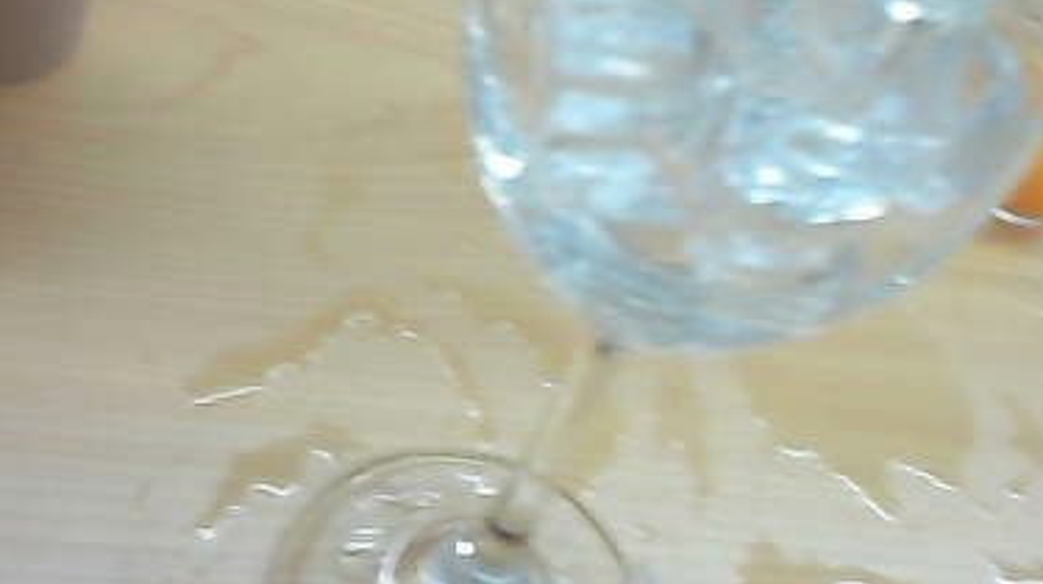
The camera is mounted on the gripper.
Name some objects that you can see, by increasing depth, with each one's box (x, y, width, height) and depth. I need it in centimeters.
ice cube: [545, 86, 92, 56]; 14.9 cm
ice cube: [540, 142, 144, 83]; 15.0 cm
ice cube: [684, 203, 178, 122]; 15.2 cm

